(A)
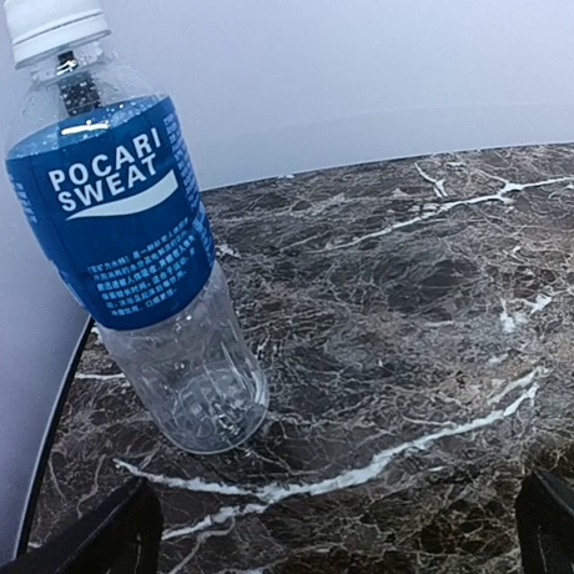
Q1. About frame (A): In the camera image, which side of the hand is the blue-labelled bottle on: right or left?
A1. Left

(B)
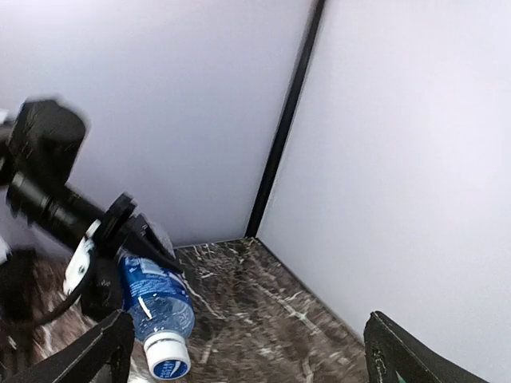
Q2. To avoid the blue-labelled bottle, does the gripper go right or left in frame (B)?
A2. Right

